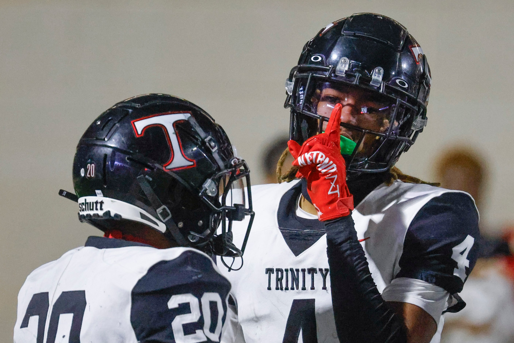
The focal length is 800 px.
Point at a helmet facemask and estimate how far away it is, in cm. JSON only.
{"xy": [361, 118], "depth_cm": 150.8}
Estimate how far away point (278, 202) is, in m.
1.62
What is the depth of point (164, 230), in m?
1.29
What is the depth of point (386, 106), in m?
1.52
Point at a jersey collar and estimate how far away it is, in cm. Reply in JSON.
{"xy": [111, 243], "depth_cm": 125.0}
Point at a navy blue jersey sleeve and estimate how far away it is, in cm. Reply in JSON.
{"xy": [442, 242], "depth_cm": 139.9}
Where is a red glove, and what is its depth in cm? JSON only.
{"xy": [324, 170], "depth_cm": 139.1}
